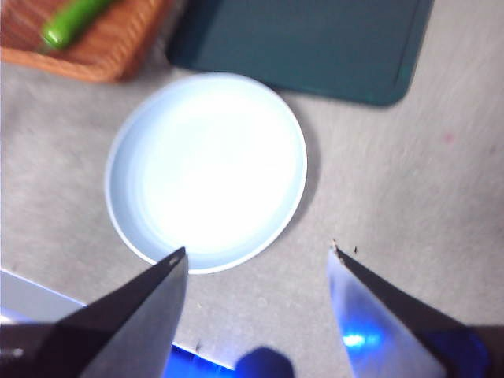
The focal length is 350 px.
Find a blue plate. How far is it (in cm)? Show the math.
Location: (206, 168)
Edge pixels: (111, 146), (301, 198)
Size in the image = √((301 - 111)² + (198 - 146)²) = 197 px
Physical size ≈ 20.0 cm
Depth = focal length × physical size / size in the image = 350 × 20.0 / 197 = 35.5 cm
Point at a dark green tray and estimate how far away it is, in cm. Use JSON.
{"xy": [315, 43], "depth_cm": 37.3}
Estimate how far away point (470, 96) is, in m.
0.330
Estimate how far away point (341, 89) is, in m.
0.353
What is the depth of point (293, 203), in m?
0.325
